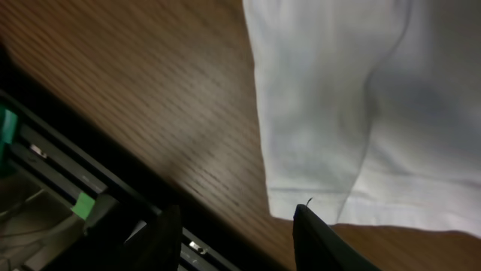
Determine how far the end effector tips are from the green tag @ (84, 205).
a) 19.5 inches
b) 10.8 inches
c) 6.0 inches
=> c) 6.0 inches
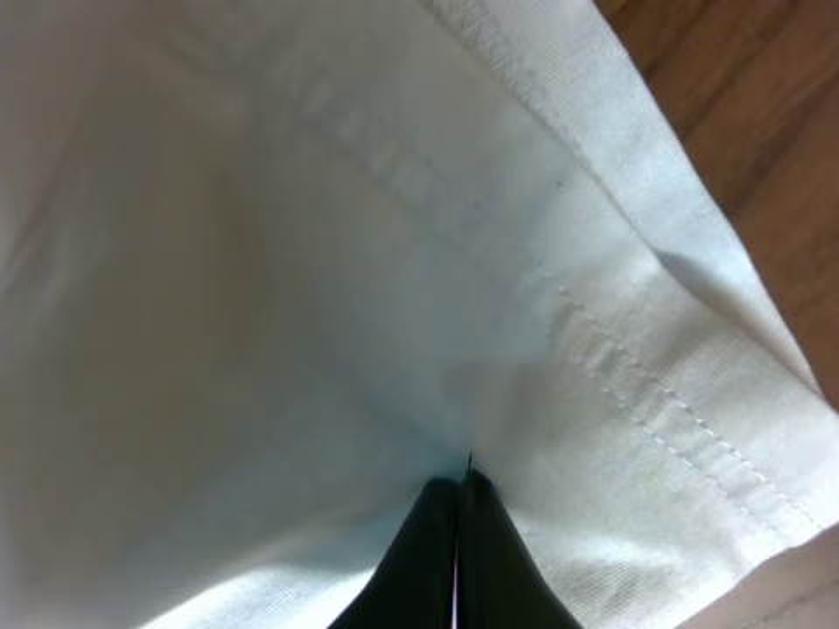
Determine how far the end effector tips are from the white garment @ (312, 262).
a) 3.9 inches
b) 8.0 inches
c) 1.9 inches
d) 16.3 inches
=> c) 1.9 inches
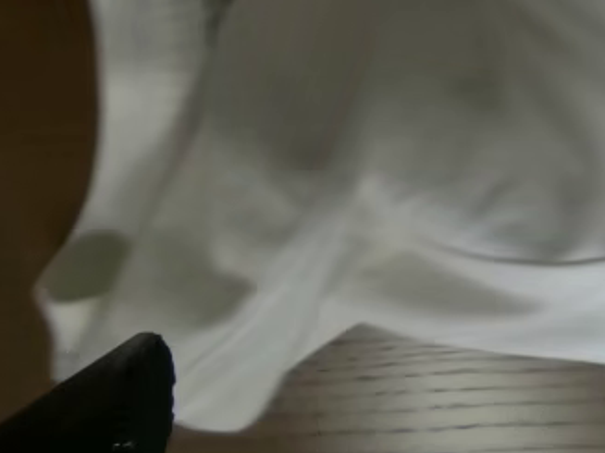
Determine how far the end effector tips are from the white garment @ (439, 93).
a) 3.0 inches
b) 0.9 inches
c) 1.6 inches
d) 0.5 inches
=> a) 3.0 inches
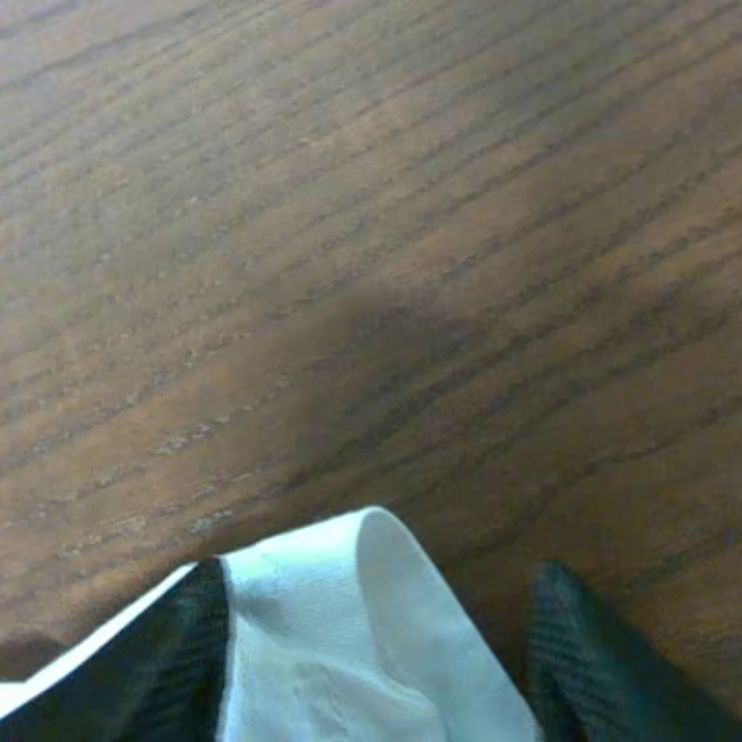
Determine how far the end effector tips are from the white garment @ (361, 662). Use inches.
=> 0.3 inches.
